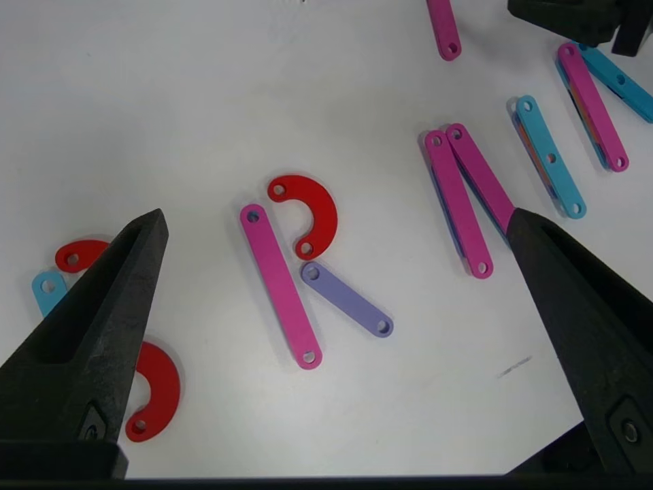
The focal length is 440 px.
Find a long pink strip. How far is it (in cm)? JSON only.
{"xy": [599, 123], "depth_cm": 39.9}
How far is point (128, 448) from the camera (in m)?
0.310
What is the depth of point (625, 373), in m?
0.080
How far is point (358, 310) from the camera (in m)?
0.347
